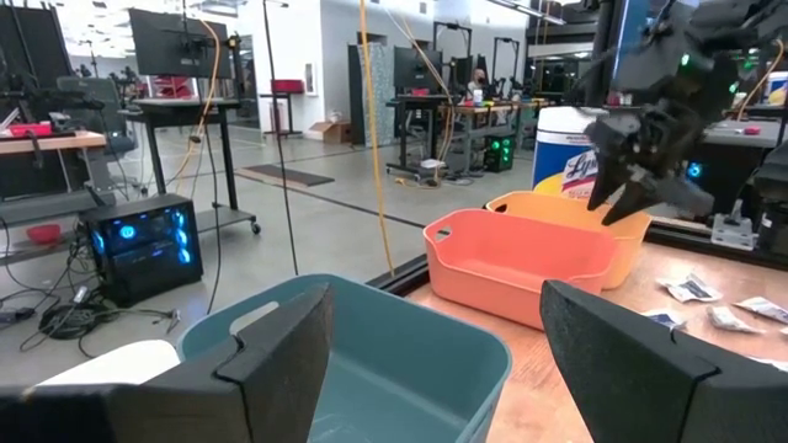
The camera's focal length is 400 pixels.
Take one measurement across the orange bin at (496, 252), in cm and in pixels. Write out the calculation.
True size: about 18.9 cm
Edge pixels: (427, 254), (602, 285)
Apparent size = sqrt((602 - 427)^2 + (285 - 254)^2) = 178 px
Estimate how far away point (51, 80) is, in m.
2.146
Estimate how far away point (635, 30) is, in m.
0.902
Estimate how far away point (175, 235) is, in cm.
190.2
